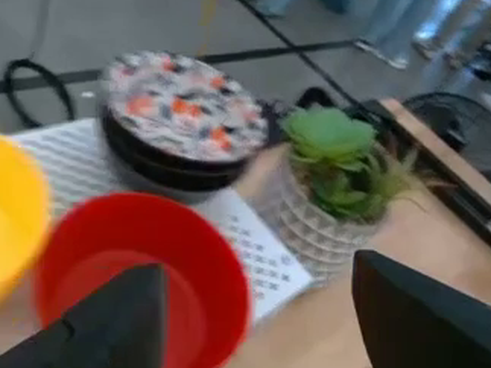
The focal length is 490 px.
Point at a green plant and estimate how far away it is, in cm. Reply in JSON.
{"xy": [353, 178], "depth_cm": 48.9}
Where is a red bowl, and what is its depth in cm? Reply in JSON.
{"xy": [126, 230], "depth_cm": 30.6}
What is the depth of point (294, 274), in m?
0.381
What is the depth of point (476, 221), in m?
0.767
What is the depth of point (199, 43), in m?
2.500
